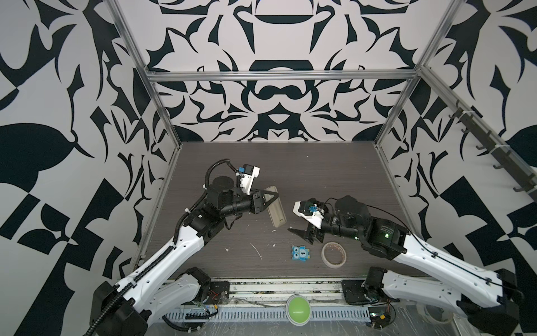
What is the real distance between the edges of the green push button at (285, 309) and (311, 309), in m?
0.087
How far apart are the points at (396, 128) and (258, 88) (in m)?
0.757
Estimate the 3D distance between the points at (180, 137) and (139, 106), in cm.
32.6
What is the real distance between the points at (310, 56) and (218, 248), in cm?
87.9
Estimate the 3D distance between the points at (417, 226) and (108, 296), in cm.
112.3
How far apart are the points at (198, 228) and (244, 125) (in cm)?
75.0
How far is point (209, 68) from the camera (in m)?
0.936
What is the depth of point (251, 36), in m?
0.835
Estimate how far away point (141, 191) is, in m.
0.943
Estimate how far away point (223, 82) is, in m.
0.988
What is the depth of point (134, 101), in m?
0.888
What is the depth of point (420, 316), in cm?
70.9
